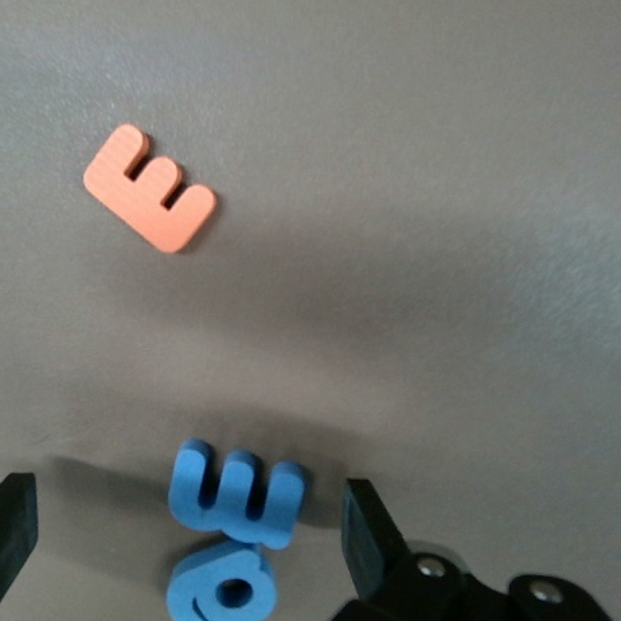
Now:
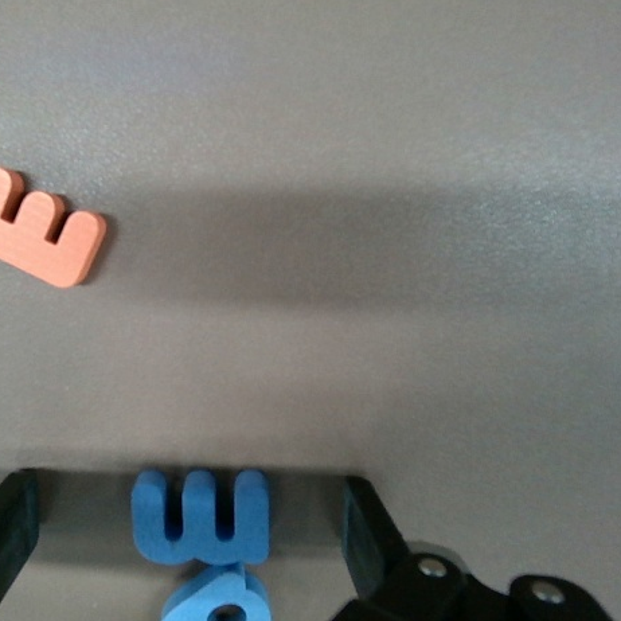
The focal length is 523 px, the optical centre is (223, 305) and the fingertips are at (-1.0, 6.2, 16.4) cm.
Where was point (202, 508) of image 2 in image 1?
[238, 485]
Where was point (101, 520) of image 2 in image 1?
[140, 474]
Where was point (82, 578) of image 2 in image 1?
[109, 521]
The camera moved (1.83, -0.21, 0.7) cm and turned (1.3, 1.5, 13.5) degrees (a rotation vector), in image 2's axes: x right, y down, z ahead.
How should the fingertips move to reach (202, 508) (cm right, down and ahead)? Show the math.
Same point in image 1: (238, 485)
Lens distortion: small
Without the rotation = (238, 485) rotated by (-1.3, -1.5, -13.5) degrees = (268, 491)
Shift in x = 268 − 202 = 66 px
Pixels from centre = 268 − 223 = 45 px
Depth = (focal length × move right − pixels from centre × move ahead) ÷ shift = (523 × 1.83 − 45 × 0.7) ÷ 66 = (957.09 − 31.5) ÷ 66 = 925.59 ÷ 66 = 14.0 cm
Right of the camera = (x − centre x) × depth ÷ focal length = (202 − 223) × 14.0 ÷ 523 = -0.6 cm
Down from the camera = (y − centre y) × depth ÷ focal length = (508 − 305) × 14.0 ÷ 523 = 5.4 cm
Offset = (right, down, depth) − fingertips = (-0.6, 5.4, 14.0) − (-1.0, 6.2, 16.4) = (0.4, -0.8, -2.4) cm
Would closing now pinch that exact spot? yes
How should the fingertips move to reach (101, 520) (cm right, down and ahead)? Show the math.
Same point in image 1: (140, 474)
Lens distortion: small
Without the rotation = (140, 474) rotated by (-1.3, -1.5, -13.5) degrees = (169, 504)
Shift in x = 169 − 101 = 68 px
Pixels from centre = 169 − 223 = -54 px
Depth = (focal length × move right − pixels from centre × move ahead) ÷ shift = (523 × 1.83 − (-54) × 0.7) ÷ 68 = (957.09 − (-37.8)) ÷ 68 = 994.89 ÷ 68 = 14.6 cm
Right of the camera = (x − centre x) × depth ÷ focal length = (101 − 223) × 14.6 ÷ 523 = -3.4 cm
Down from the camera = (y − centre y) × depth ÷ focal length = (520 − 305) × 14.6 ÷ 523 = 6.0 cm
Offset = (right, down, depth) − fingertips = (-3.4, 6.0, 14.6) − (-1.0, 6.2, 16.4) = (-2.4, -0.2, -1.8) cm
Would closing now pinch that exact spot? maybe
